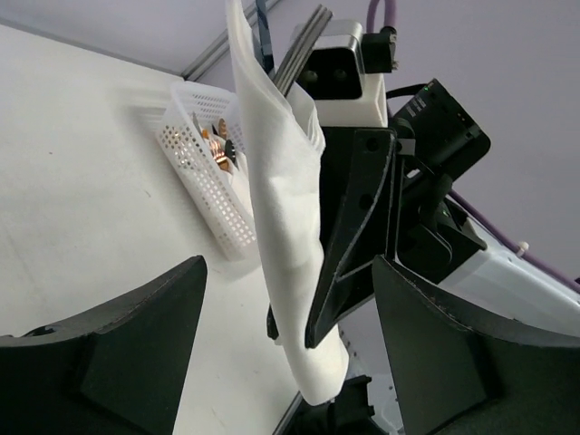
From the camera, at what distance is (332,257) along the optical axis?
188 millimetres

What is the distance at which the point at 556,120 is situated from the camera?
63.5 cm

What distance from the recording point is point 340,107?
229 mm

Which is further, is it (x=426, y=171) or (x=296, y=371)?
(x=426, y=171)

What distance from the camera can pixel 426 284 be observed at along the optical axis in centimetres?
11.1

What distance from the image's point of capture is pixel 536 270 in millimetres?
352

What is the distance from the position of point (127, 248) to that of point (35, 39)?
1.175 ft

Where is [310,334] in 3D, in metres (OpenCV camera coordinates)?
(0.008, 0.055, 0.176)

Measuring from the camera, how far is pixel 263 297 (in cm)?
68.9

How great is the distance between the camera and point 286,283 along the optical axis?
161 millimetres

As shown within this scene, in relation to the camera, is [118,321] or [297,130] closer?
[118,321]

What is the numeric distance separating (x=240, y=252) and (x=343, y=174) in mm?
437

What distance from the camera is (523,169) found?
66.5cm

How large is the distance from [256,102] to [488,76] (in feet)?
2.330

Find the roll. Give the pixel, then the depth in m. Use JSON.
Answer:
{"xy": [280, 217], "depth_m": 0.142}

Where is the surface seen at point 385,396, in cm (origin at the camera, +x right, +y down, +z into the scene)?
(13.3, 24.9, 50.8)

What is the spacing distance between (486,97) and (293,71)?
685mm
